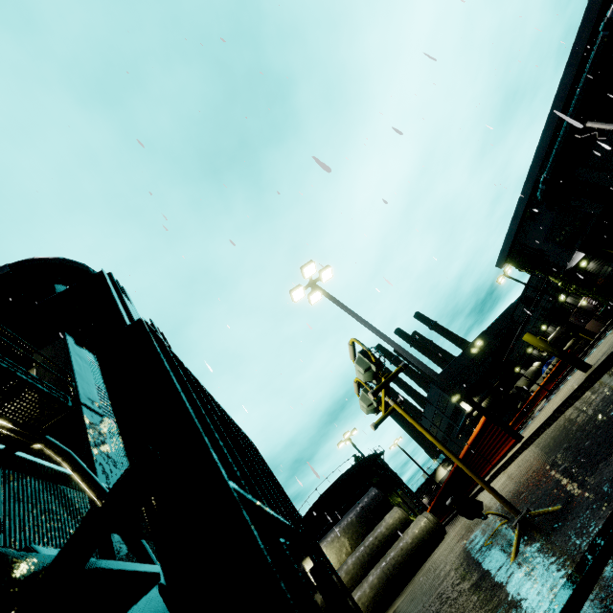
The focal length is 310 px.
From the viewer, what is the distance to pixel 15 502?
468cm

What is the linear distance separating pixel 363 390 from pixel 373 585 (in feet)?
34.7

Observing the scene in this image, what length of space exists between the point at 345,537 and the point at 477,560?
15553mm

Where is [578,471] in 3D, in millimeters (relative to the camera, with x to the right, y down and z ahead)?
(2016, 1227, 2275)

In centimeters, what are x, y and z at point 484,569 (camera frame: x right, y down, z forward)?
(151, 223, 260)

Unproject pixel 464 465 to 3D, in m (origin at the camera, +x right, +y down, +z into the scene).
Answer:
(1.28, 1.29, 2.49)

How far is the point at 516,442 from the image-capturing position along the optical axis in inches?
367

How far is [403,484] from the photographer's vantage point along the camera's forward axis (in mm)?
46562

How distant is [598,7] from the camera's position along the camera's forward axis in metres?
18.3

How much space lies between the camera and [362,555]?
10.9 metres

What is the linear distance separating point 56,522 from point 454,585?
608 cm

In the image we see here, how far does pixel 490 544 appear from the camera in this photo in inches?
122

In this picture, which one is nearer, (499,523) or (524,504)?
(524,504)

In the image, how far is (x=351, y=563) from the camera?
10875 millimetres

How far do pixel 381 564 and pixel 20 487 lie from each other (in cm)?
1066

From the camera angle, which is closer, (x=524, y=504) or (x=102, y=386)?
(x=524, y=504)

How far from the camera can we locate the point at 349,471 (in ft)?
146

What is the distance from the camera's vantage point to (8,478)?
4832 millimetres

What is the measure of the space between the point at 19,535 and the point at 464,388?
6525 cm

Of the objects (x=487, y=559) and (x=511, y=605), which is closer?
(x=511, y=605)

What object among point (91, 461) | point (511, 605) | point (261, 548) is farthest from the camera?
point (91, 461)

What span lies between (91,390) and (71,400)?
1021 millimetres

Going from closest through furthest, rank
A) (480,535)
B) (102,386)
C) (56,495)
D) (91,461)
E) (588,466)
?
(588,466)
(480,535)
(56,495)
(91,461)
(102,386)
